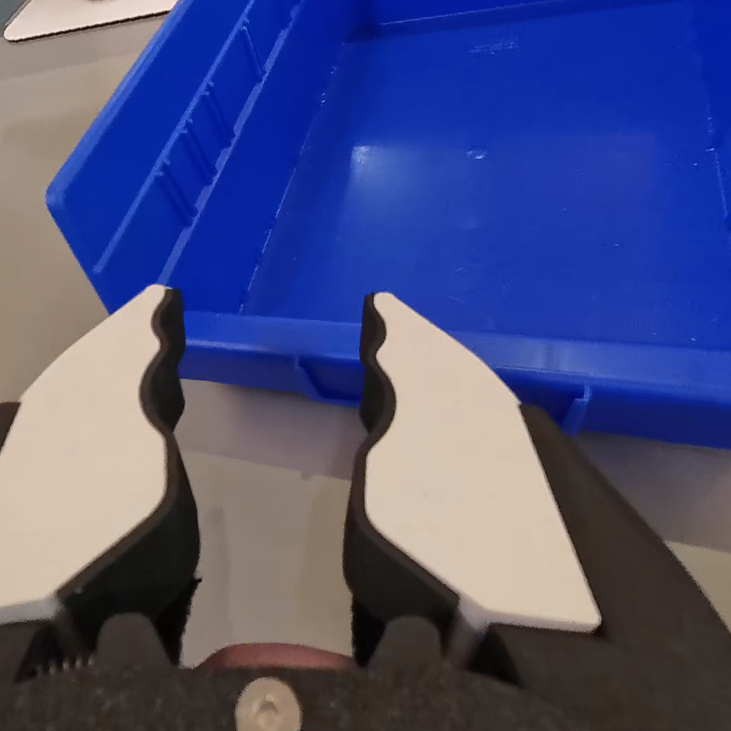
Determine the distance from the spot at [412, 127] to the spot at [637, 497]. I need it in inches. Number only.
8.0
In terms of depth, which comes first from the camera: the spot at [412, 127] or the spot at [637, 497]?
spot at [637, 497]
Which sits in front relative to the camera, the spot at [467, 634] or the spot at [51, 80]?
spot at [467, 634]
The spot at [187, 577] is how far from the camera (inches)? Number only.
3.1
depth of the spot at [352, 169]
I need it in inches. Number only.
10.9
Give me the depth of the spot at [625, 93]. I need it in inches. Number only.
10.8
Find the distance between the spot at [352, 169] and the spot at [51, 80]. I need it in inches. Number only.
12.1
